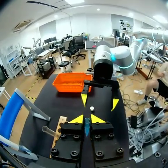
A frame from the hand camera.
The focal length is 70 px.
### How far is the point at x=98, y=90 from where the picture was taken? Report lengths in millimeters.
Its depth is about 561mm.

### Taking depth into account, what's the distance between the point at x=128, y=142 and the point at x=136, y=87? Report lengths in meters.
They're about 1.682m apart.

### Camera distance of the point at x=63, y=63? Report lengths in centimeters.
It's 195.5cm away.

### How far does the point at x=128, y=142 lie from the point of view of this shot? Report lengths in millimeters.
It's roughly 246mm from the lens.

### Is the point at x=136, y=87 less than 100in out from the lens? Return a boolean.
True

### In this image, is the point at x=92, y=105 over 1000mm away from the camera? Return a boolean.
False

